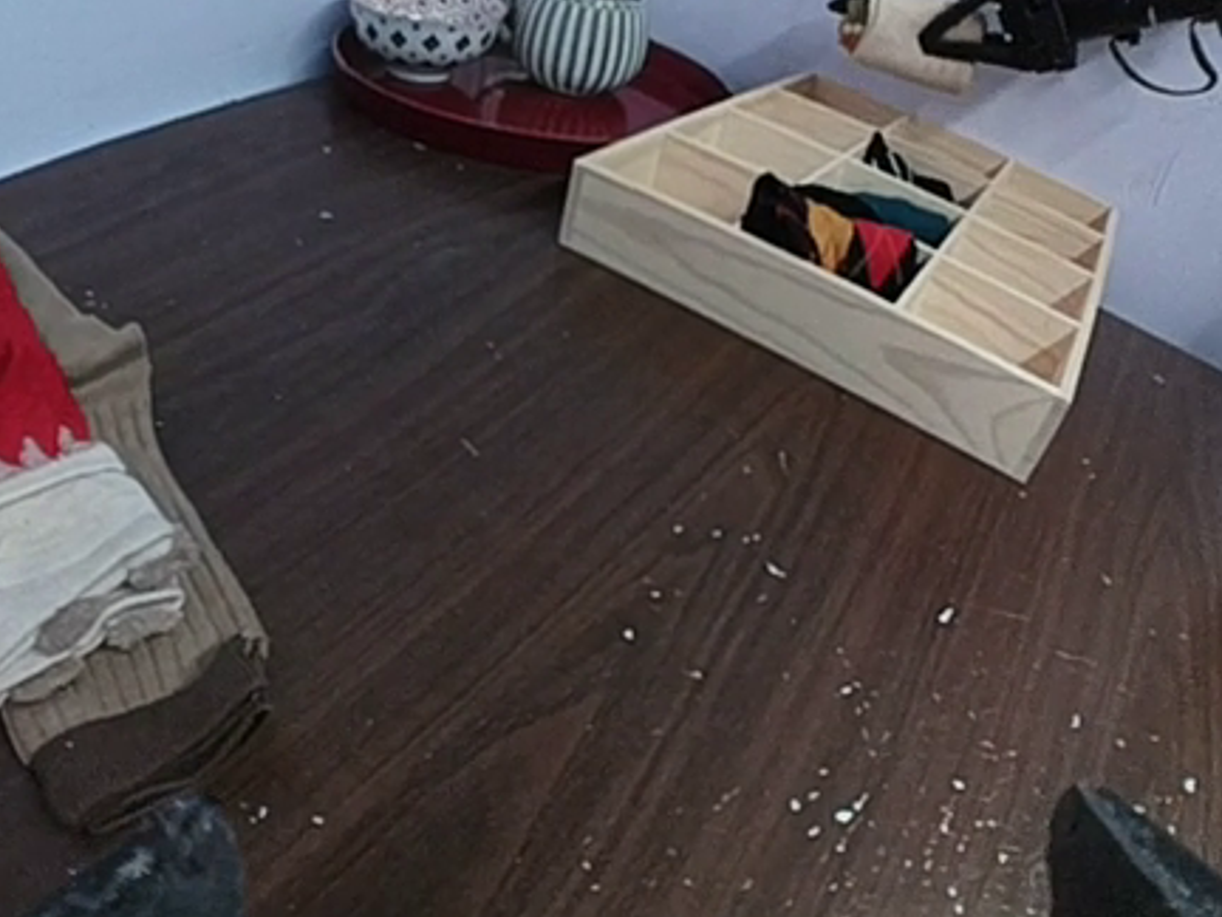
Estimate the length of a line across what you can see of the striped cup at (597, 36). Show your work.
Real size ~ 9.7 cm
Edges: (513, 36), (646, 36)
Apparent size = 646 - 513 = 133 px
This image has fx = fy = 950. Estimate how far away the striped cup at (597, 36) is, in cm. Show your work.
Depth = focal length * real size / apparent size = 950 * 9.7 / 133 = 69.3 cm
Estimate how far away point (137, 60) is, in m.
0.516
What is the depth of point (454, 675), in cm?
27.5
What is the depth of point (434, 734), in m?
0.255
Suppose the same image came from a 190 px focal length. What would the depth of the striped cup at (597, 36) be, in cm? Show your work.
Depth = focal length * real size / apparent size = 190 * 9.7 / 133 = 13.9 cm
